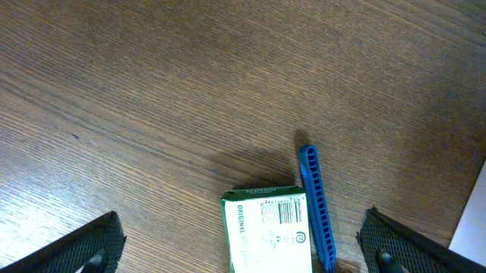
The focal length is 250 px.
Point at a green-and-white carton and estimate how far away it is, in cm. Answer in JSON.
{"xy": [266, 217], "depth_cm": 15.4}
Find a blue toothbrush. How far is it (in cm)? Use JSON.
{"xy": [307, 152], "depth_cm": 17.4}
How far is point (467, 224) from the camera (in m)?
0.183
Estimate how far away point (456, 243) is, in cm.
18.3
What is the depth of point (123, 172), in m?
0.181
